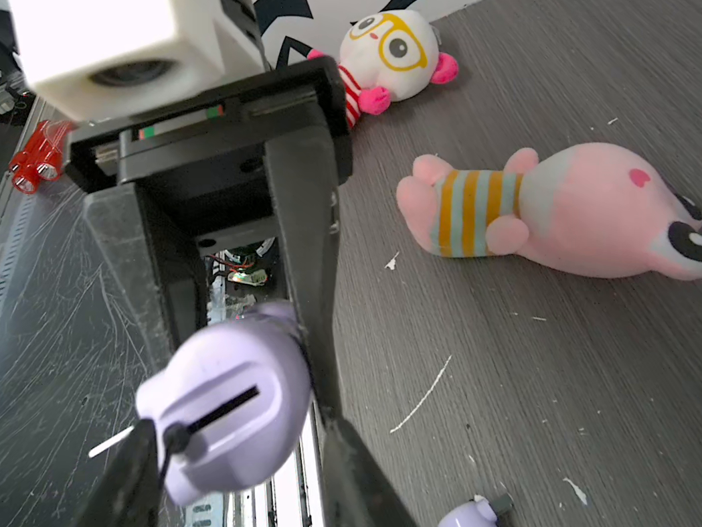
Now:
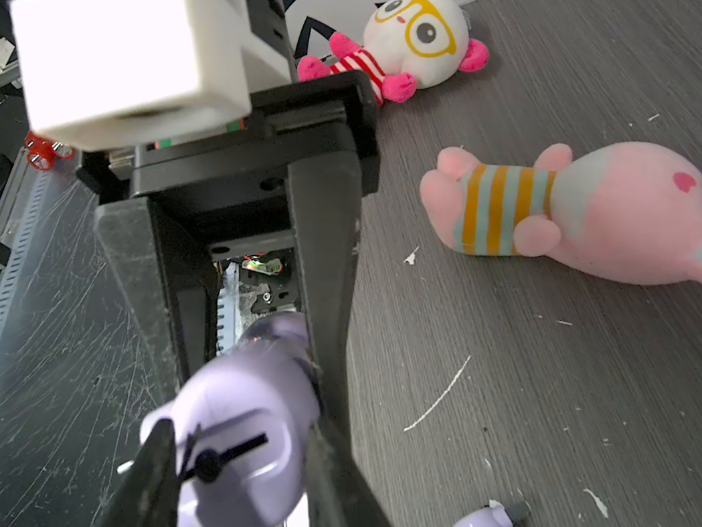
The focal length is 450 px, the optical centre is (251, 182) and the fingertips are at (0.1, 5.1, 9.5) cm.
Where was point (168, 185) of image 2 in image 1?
[153, 170]
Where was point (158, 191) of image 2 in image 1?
[144, 177]
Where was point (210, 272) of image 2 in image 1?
[198, 266]
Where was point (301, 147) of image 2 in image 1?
[277, 126]
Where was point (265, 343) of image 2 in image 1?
[252, 318]
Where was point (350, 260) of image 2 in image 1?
[329, 236]
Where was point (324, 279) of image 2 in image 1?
[305, 246]
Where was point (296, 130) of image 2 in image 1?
[272, 114]
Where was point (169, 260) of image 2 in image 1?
[157, 242]
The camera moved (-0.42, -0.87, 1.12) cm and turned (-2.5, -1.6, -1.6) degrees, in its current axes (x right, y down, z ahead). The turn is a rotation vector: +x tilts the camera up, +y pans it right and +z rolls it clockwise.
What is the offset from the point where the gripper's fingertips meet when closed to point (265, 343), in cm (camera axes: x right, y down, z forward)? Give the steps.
In image 1: (252, 318)
Lens distortion: small
Corrected for the turn = (252, 318) rotated by (2.5, 1.6, 1.6) degrees = (261, 297)
Shift in y = 297 − 343 = -46 px
Pixels from centre = 297 − 182 = 115 px
Depth = (focal length × move down − pixels from centre × move ahead) ÷ shift = (450 × (-0.87) − 115 × 1.12) ÷ (-46) = (-391.5 − 128.8) ÷ (-46) = -520.3 ÷ (-46) = 11.3 cm
Right of the camera ≈ 0.4 cm
Down from the camera ≈ 3.8 cm
From the fingertips = (right, down, depth) − fingertips = (0.4, 3.8, 11.3) − (0.1, 5.1, 9.5) = (0.3, -1.3, 1.8) cm
Between the fingers? no
